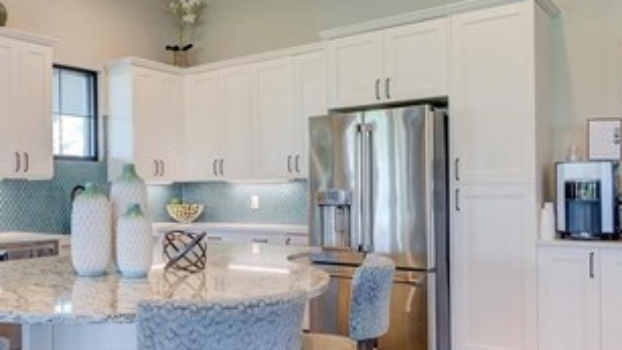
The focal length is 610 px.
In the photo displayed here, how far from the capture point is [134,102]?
5271 millimetres

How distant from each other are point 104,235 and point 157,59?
4.33 meters

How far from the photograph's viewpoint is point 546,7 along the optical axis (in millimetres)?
4448

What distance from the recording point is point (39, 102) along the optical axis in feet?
14.6

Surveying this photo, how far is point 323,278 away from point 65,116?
151 inches

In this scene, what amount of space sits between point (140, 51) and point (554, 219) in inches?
154

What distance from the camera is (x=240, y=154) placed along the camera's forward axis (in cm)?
551

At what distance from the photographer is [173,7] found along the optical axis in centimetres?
617

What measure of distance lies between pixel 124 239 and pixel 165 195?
4065mm

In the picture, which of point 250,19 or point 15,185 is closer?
point 15,185

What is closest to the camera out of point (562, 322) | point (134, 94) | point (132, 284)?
point (132, 284)

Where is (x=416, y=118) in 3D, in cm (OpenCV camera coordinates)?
(66, -37, 425)

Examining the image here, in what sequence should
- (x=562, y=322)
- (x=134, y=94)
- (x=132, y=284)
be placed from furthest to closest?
(x=134, y=94), (x=562, y=322), (x=132, y=284)

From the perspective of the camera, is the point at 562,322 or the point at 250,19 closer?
the point at 562,322

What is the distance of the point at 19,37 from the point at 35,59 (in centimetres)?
21

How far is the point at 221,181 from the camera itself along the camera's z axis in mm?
5754

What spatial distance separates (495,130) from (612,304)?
1241mm

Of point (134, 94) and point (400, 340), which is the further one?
point (134, 94)

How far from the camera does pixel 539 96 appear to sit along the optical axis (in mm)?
4301

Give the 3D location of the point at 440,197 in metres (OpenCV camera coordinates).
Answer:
(0.84, 0.16, 4.36)

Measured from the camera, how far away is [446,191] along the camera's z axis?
4.42 meters

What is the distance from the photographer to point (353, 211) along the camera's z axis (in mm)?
4433

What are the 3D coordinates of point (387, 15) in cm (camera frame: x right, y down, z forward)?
(59, -131, 528)
